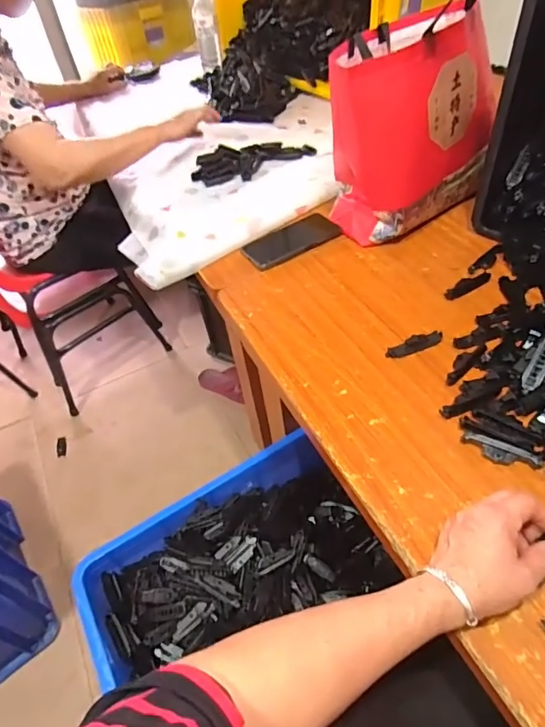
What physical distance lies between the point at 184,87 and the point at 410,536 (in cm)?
136.6

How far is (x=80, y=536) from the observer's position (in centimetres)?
110.4

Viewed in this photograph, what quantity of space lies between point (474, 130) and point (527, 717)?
76.4 cm

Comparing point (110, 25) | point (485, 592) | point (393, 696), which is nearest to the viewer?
point (485, 592)

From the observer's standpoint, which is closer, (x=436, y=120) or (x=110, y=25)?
(x=436, y=120)

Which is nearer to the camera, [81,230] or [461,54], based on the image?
[461,54]

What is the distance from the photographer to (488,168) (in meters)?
0.702

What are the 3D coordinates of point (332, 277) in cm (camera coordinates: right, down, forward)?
(9.5, -13.6, 74.5)

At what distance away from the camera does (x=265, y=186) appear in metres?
0.930

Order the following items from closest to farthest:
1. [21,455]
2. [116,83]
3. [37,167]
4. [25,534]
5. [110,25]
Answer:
1. [37,167]
2. [25,534]
3. [21,455]
4. [116,83]
5. [110,25]

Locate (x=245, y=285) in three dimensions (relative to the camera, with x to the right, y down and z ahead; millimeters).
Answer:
(-42, -122, 740)

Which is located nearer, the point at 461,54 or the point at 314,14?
the point at 461,54

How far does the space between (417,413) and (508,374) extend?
0.120 meters

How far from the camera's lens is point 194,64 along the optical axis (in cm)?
146.1

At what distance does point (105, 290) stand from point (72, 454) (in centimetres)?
44.7

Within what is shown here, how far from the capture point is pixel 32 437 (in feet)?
4.284

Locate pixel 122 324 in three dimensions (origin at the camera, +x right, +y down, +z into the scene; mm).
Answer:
(-505, -130, 1588)

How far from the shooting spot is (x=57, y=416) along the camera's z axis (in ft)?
4.454

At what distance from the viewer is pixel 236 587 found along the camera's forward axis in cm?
74.5

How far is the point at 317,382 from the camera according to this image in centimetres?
61.2

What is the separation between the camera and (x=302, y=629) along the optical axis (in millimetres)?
331

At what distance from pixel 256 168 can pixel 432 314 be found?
0.529 m

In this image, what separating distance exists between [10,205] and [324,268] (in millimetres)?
742
